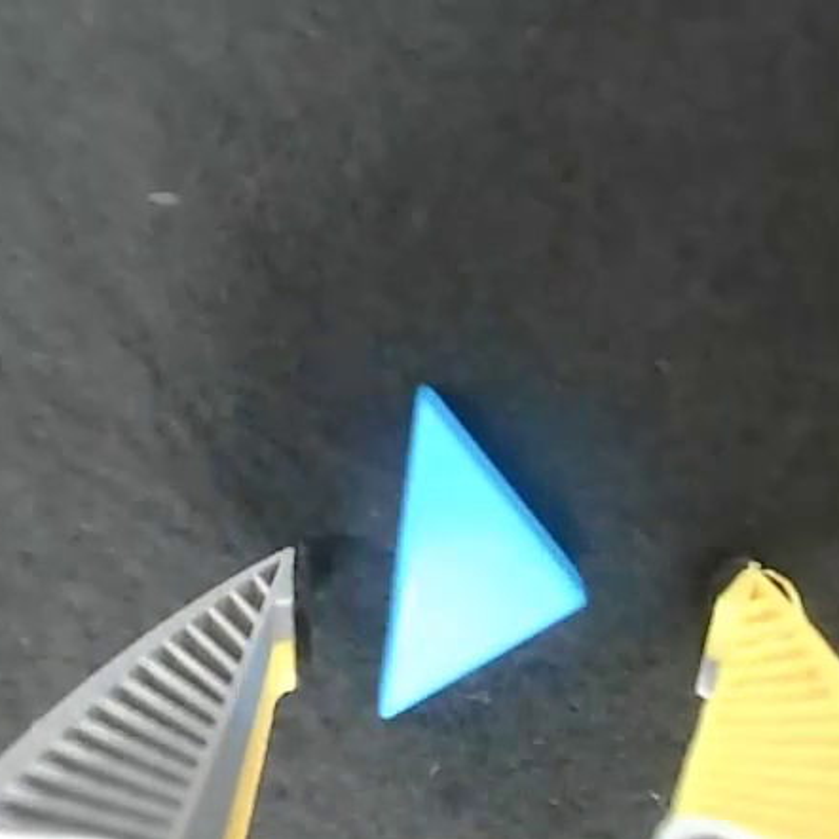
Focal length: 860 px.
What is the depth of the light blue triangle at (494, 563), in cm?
11.3
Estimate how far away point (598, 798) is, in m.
0.13
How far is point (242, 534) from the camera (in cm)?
11.8
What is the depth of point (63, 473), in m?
0.12
